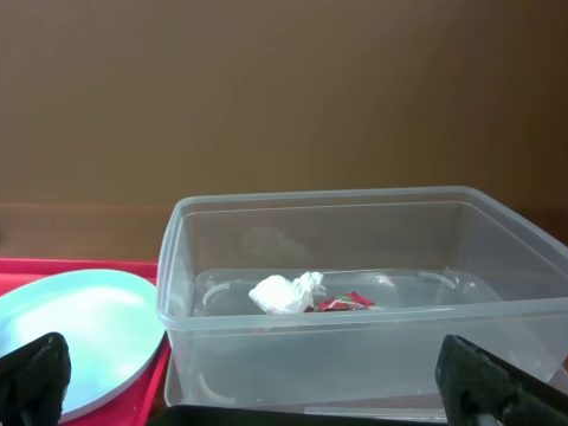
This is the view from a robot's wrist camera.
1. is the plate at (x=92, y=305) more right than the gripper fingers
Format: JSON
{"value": false}
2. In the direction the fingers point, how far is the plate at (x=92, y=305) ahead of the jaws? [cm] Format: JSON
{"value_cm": 23.9}
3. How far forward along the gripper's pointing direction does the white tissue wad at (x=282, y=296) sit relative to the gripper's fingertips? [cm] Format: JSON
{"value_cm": 22.5}
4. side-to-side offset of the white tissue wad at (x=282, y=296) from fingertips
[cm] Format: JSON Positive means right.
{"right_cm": 2.6}
